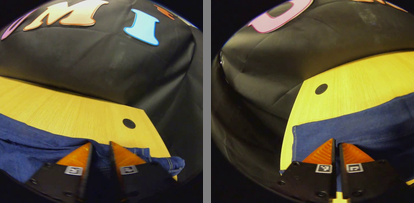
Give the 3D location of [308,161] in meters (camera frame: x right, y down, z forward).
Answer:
(-0.010, 0.077, 0.083)

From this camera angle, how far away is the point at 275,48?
296 mm

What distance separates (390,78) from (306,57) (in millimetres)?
316

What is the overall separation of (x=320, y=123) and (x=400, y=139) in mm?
168

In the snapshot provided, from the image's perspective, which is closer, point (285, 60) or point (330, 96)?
point (330, 96)

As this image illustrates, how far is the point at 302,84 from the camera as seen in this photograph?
0.464 metres

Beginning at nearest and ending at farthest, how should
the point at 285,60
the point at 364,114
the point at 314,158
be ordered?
the point at 314,158 < the point at 364,114 < the point at 285,60

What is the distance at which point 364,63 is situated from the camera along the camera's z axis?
0.901ft

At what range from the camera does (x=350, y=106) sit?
0.193 metres

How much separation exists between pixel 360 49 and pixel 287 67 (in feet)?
1.067

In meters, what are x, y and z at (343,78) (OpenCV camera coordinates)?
(0.104, -0.093, 0.288)

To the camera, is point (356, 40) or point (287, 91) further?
point (287, 91)

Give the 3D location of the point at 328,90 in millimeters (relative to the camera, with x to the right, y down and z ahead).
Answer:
(52, -41, 289)

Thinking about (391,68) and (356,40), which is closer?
(391,68)

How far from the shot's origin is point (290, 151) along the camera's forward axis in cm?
21.0

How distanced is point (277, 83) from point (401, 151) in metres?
0.563

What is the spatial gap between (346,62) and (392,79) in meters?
0.222

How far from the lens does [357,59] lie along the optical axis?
310 mm

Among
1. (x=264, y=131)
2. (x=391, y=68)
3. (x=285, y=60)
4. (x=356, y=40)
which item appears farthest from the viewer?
(x=264, y=131)

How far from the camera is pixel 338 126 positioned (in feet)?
0.545

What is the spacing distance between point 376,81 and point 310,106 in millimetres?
215

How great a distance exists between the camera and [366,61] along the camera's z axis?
10.82 inches

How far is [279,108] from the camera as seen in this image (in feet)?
1.932
